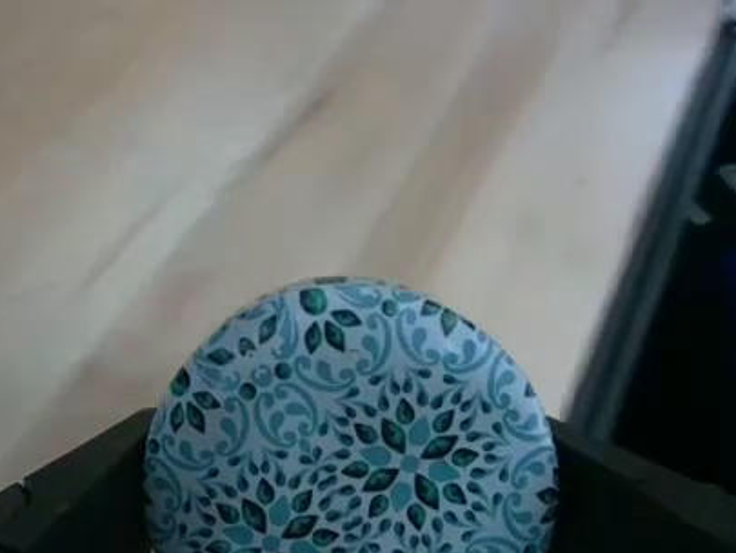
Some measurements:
Please say distance from gripper finger tip until the patterned holder near (353,488). In centimeters, please. Answer: About 2.5 cm.
